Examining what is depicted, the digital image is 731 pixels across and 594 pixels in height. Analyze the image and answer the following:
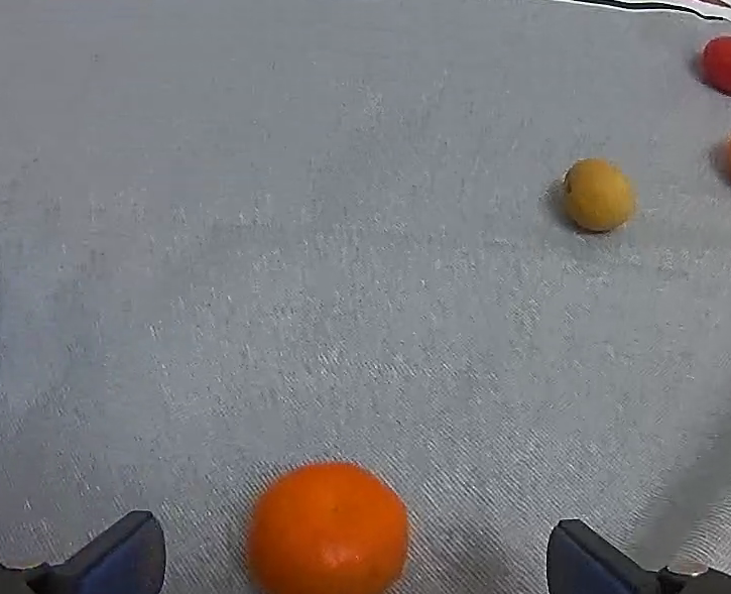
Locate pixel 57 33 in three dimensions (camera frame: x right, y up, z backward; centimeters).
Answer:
(-16.2, 14.2, -36.1)

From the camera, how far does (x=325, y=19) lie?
0.368m

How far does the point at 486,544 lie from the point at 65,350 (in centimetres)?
13.9

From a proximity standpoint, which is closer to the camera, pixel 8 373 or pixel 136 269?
pixel 8 373

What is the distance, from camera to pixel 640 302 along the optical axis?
245mm

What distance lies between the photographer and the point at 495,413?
21.1 cm

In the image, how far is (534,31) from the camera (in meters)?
0.371

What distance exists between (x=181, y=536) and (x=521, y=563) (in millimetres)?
86

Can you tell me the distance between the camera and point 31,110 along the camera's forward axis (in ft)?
1.025

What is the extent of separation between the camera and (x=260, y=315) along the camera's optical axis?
0.771ft

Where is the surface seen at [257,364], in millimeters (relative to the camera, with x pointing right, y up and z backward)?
(-32, -20, -221)

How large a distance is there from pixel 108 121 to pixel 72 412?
5.90 inches

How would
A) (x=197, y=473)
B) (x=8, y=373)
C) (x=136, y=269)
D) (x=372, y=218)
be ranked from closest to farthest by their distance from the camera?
(x=197, y=473) < (x=8, y=373) < (x=136, y=269) < (x=372, y=218)

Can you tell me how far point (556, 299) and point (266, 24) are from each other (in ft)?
0.705

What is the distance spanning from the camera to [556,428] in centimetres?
20.8

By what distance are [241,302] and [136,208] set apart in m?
0.064

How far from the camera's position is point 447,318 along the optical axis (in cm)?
23.7

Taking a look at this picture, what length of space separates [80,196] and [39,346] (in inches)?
2.92

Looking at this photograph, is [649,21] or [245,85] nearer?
[245,85]

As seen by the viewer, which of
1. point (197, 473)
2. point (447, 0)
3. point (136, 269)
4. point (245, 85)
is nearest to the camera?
point (197, 473)

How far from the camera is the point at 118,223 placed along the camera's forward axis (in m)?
0.263

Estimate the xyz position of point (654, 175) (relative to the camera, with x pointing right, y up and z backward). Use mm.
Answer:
(120, 51, -295)

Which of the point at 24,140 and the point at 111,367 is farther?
the point at 24,140
